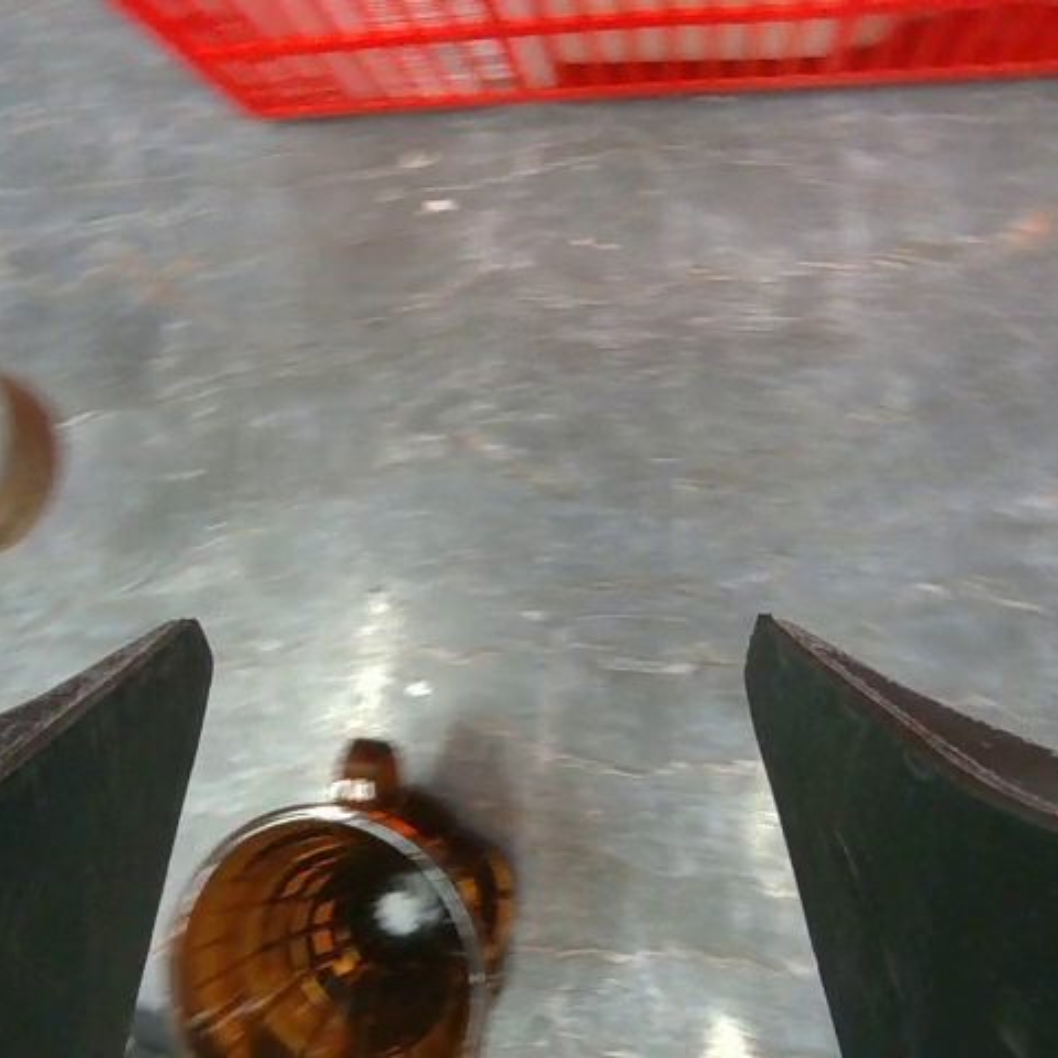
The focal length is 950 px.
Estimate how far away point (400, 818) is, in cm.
32.7
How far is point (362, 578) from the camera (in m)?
0.390
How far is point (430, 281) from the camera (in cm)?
40.2
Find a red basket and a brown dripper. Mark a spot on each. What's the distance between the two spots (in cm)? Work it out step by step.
Red basket: at (307, 56), depth: about 36.3 cm
Brown dripper: at (344, 909), depth: about 36.6 cm
Offset across the image: about 32.9 cm
Depth offset = 36.6 - 36.3 = 0.3 cm
Straight-line distance = sqrt(offset across the image^2 + depth offset^2) = sqrt(32.9^2 + 0.3^2) = 32.9 cm
